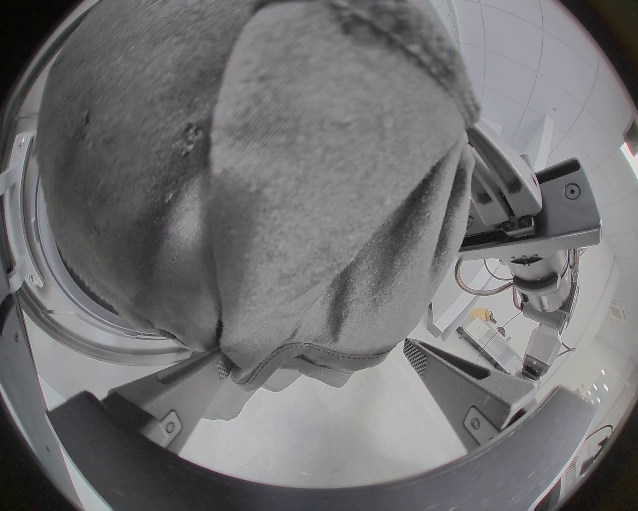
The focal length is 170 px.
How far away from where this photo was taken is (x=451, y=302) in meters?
1.38

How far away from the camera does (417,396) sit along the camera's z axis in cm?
66.6

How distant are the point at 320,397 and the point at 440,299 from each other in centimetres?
171.8

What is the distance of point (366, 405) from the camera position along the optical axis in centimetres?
52.8

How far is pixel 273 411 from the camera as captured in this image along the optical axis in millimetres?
384

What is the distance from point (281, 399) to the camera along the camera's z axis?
42.8cm

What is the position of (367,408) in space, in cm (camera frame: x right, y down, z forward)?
(19.1, 59.9, 52.0)

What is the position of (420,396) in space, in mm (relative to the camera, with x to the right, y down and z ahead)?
(557, 765, 679)

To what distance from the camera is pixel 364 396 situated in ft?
1.85

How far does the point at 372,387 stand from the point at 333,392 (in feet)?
0.72

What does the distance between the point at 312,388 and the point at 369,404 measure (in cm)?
25.9

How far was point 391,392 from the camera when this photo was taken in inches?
25.24

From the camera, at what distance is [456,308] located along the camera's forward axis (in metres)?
1.33

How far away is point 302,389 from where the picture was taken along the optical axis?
0.49 m

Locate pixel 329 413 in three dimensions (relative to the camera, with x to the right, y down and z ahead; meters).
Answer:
(0.039, 0.532, 0.450)
